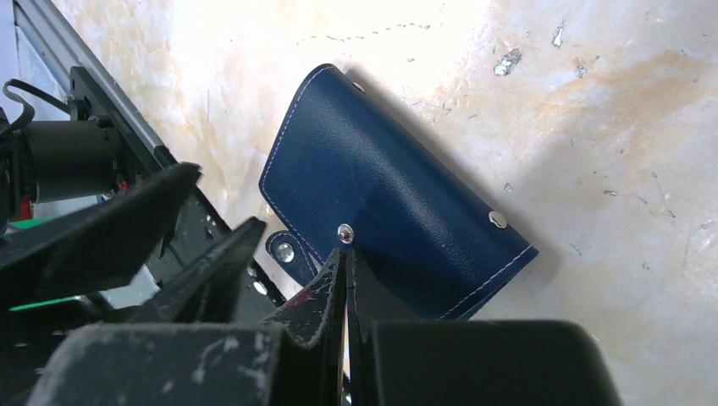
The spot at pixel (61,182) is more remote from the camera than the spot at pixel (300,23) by 10.5 cm.
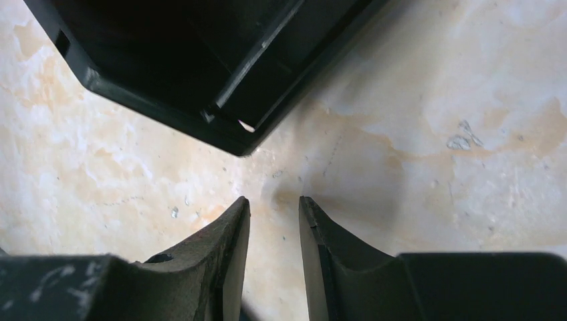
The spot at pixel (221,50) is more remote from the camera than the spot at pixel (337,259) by 8.4 cm.
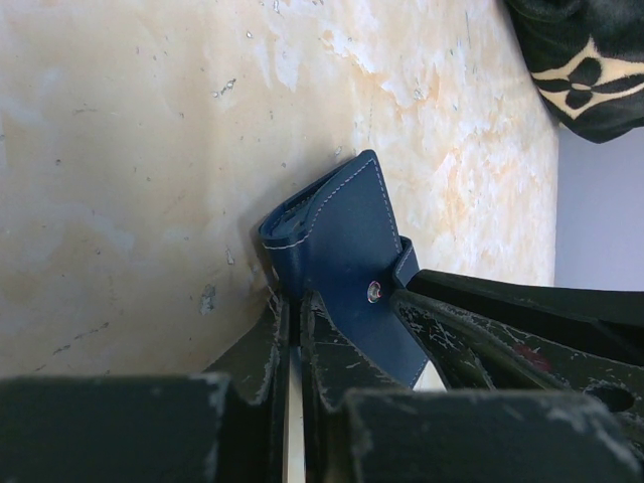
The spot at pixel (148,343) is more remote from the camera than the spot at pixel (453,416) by 8.1 cm.
